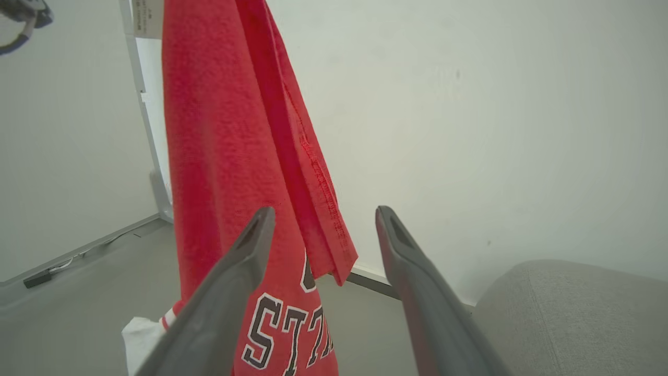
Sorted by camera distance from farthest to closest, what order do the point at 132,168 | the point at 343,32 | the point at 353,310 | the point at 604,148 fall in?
the point at 132,168
the point at 353,310
the point at 343,32
the point at 604,148

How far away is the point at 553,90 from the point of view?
1.366 feet

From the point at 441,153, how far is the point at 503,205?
0.550 ft

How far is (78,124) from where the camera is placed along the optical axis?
0.659 meters

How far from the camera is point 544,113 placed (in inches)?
17.09

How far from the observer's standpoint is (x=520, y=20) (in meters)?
0.399

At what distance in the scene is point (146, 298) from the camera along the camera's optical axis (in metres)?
0.679

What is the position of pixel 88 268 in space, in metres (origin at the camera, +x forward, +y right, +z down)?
(0.757, -0.774, 0.190)

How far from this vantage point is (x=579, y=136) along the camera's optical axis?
1.392 ft

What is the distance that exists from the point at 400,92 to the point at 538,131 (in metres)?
0.267

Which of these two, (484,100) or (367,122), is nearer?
(484,100)

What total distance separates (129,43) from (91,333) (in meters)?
0.802

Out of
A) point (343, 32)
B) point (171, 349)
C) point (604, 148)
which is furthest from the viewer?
point (343, 32)

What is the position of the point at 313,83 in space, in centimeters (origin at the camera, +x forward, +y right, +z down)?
(59.0, -4.9, -29.3)

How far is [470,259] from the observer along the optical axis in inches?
23.24

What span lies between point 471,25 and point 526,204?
1.163 ft

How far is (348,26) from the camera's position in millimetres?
512

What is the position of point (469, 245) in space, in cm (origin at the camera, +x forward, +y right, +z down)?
(57.8, 31.3, 8.6)

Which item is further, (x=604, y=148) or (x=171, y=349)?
(x=604, y=148)

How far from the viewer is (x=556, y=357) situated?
0.871 ft

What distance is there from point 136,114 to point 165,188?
10.18 inches

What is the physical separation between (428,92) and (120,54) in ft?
2.827

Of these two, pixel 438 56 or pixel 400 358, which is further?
pixel 400 358
